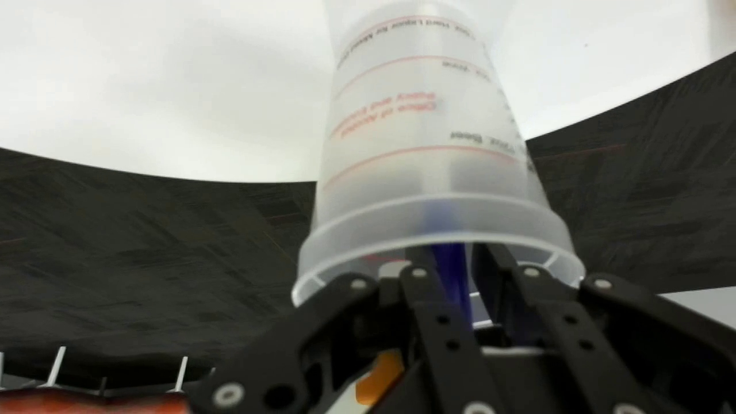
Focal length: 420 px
what's the gap in depth from the point at (296,210) to the point at (667,296) 3.8 ft.
what depth is the point at (223,81) at 0.6 ft.
For this image, determine the depth of the point at (206,325). 10.8 ft.
Depth-wise, which is further back, the point at (1,87) or the point at (373,192)? The point at (1,87).
How long would a straight line from the point at (223,81) to the point at (203,351) be? 14.4 ft.
Measure how far the point at (373,192) and the point at (1,87) are from each other. 0.6 ft.
Quick check: how far is the point at (667,296) from the point at (296,210)? 8.9 ft.
How much distance separates the camera from the point at (203,351)? 13.2 ft.
